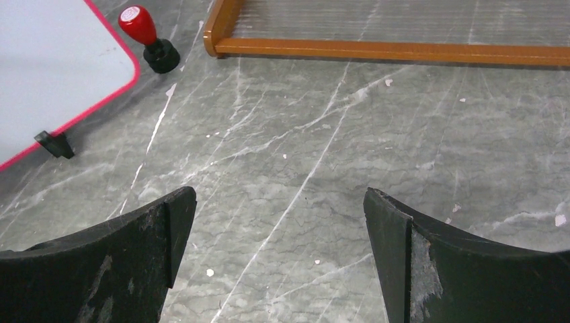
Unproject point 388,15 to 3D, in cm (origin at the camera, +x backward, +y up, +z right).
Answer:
(-36.0, 17.9, 12.2)

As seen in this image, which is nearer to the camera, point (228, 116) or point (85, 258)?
point (85, 258)

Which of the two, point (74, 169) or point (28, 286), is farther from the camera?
point (74, 169)

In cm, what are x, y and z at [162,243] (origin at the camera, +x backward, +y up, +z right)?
(-11.2, -3.2, -4.9)

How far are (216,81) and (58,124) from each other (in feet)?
0.59

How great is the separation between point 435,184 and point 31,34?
1.337 ft

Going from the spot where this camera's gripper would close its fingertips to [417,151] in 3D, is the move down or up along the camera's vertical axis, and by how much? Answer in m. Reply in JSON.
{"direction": "up", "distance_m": 0.028}

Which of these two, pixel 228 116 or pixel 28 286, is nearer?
pixel 28 286

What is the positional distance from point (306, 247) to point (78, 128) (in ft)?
1.06

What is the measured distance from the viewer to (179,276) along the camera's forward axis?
0.27m

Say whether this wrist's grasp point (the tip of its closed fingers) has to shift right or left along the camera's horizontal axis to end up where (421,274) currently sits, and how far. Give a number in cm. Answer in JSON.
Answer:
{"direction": "right", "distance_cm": 4.4}

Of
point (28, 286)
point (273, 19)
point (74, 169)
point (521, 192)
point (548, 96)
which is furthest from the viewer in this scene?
point (273, 19)

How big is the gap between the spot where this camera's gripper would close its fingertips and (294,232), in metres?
0.13

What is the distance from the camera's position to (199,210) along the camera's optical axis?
29.1cm

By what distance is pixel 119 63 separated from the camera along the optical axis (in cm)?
30.7

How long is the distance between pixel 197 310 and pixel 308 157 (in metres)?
0.17

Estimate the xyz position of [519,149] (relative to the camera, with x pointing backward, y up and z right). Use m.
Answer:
(-0.266, 0.010, 0.211)

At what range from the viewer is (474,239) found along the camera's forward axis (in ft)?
0.27

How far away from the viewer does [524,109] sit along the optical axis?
281 mm

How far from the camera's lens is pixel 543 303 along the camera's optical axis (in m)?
0.05

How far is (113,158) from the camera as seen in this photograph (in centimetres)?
33.6

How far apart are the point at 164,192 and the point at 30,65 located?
18.1 cm

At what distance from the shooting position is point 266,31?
1.252 feet

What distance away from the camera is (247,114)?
0.33 metres

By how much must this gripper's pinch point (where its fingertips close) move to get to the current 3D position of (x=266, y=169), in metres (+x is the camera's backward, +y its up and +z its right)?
(-0.149, 0.009, -0.019)

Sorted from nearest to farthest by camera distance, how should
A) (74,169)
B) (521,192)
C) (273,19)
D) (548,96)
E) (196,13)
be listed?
(521,192) < (548,96) < (74,169) < (273,19) < (196,13)

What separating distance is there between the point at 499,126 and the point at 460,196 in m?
0.08
